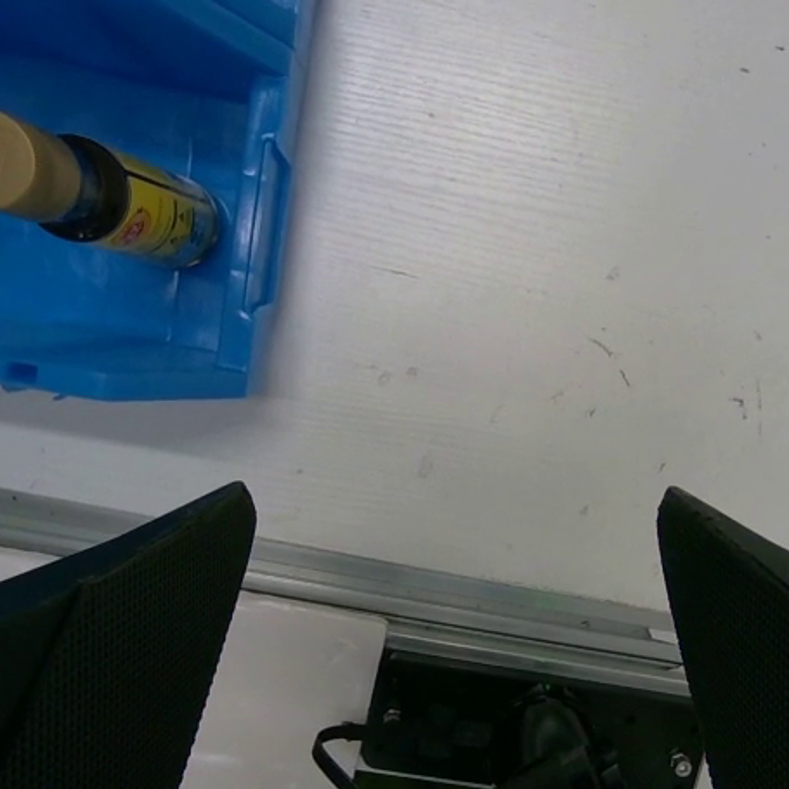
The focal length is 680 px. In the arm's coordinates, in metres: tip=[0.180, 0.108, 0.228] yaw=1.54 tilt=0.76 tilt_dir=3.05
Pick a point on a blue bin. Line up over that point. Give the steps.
Blue bin: at (188, 85)
Where the gripper would land: (446, 403)
Error right in the picture ~ -0.123 m
Error up in the picture ~ 0.153 m
Picture right, in the arm's axes = (cos(yaw), sin(yaw)) = (cos(1.54), sin(1.54)) = (0.031, 1.000)
Picture up, in the arm's axes = (-sin(yaw), cos(yaw)) = (-1.000, 0.031)
Move = error right * picture right + error up * picture up = -0.123 * (0.031, 1.000) + 0.153 * (-1.000, 0.031) = (-0.157, -0.118) m
Target = tip + move = (0.180, 0.108) + (-0.157, -0.118) = (0.023, -0.010) m
Length of the move = sqrt((-0.157)**2 + (-0.118)**2) = 0.196 m
Lined up before moving (within 0.02 m)? 0.196 >= 0.02, so no
